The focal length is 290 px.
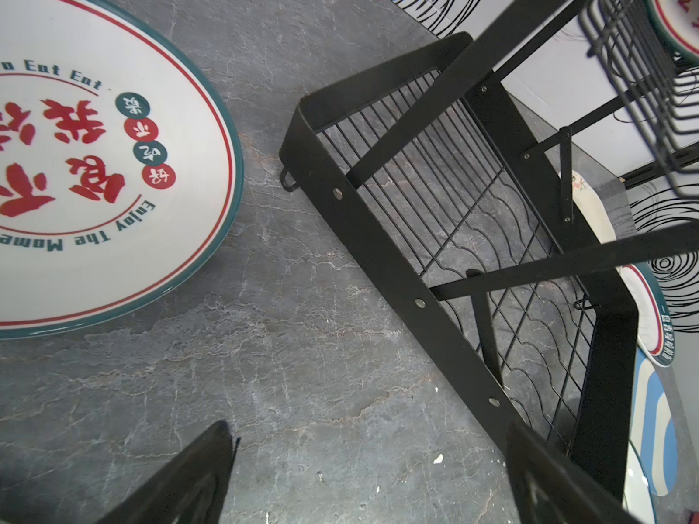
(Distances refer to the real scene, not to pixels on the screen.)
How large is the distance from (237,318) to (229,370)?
0.032 meters

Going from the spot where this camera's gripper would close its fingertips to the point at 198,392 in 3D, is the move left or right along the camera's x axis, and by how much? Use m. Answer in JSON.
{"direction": "left", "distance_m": 0.099}

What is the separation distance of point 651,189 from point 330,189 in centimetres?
89.4

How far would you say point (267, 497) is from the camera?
190 mm

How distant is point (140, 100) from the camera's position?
214 millimetres

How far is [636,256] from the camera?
0.111 metres

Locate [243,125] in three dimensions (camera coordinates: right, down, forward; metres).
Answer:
(-0.086, -0.105, 0.251)

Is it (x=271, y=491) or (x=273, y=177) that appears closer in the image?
(x=271, y=491)

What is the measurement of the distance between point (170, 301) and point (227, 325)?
3.7cm

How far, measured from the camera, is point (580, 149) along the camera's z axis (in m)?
0.597

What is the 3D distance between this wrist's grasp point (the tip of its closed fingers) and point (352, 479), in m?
0.157

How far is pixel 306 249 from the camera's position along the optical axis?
0.247 metres

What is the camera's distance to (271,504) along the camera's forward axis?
19.0 centimetres

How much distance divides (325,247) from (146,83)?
16.3cm

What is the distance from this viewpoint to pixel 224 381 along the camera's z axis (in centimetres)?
19.7

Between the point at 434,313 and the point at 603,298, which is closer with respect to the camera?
the point at 434,313

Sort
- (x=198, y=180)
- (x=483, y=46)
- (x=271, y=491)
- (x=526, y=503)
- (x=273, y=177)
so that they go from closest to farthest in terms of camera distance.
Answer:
(x=526, y=503)
(x=483, y=46)
(x=271, y=491)
(x=198, y=180)
(x=273, y=177)

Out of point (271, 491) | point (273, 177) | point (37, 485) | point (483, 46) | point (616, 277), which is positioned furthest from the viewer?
point (616, 277)

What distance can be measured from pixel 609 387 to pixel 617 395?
12 mm

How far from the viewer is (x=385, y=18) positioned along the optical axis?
1.260ft

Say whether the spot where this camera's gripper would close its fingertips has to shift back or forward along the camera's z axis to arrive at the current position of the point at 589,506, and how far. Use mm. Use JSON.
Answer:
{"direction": "back", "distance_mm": 38}

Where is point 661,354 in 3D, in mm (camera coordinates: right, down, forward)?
(573, 158, 493)

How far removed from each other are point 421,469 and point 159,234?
259 mm

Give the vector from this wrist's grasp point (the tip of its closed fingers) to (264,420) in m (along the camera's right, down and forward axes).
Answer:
(-0.063, 0.047, 0.107)

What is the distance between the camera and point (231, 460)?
0.315 ft

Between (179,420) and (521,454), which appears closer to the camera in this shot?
(521,454)

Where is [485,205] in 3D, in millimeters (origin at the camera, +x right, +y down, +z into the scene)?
(163, -62, 340)
